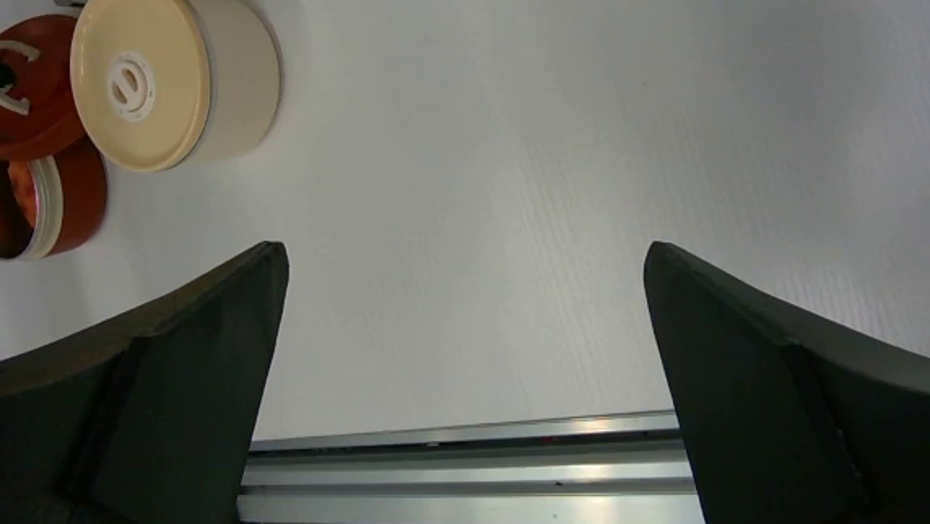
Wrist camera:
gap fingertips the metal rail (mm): 300
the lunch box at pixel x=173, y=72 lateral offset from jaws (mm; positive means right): -169
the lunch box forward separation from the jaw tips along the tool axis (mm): 200
